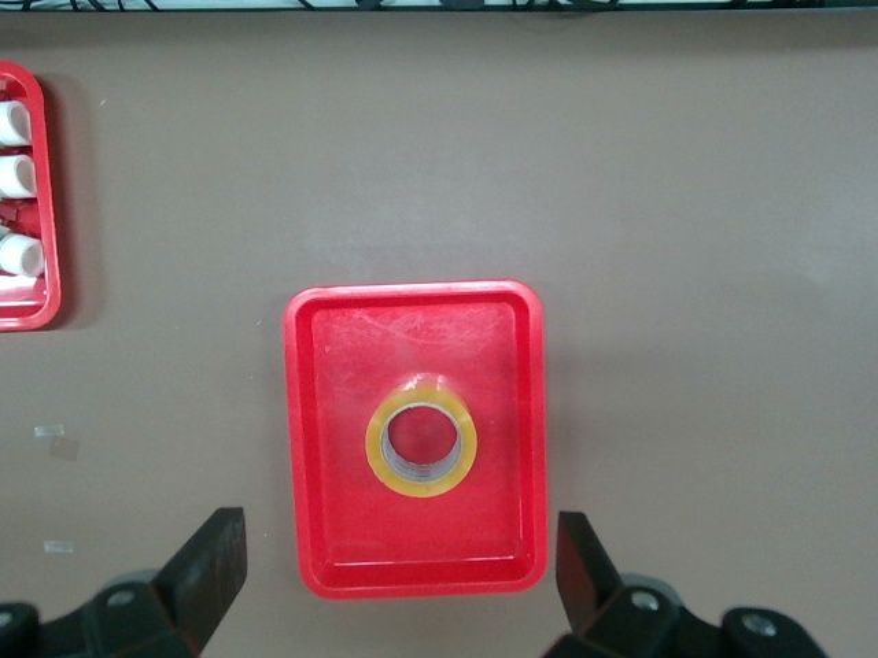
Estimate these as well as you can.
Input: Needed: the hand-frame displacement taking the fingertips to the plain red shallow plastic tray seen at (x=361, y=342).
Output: left by 2.9 inches, up by 0.0 inches and forward by 16.2 inches
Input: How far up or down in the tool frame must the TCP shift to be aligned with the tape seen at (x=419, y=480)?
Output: down by 5.3 inches
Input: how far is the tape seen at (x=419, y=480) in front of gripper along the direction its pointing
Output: 14.3 inches
